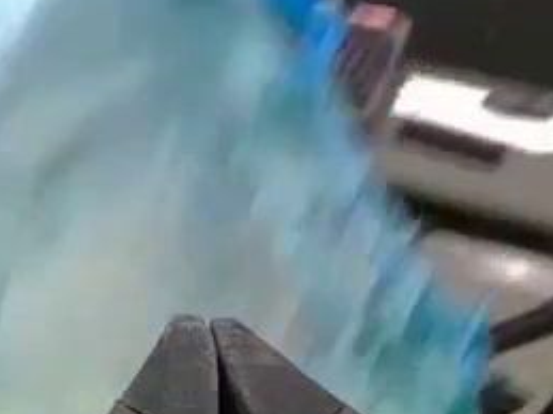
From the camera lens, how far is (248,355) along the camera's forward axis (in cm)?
9.0

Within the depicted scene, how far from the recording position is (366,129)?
3.593ft

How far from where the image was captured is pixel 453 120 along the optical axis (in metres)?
1.190

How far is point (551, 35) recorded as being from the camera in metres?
2.414

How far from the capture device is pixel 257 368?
3.39 inches

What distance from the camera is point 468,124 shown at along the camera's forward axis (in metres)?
1.182

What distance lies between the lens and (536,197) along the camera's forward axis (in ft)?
3.268

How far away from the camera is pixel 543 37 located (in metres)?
2.421

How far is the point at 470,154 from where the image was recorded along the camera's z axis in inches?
42.40
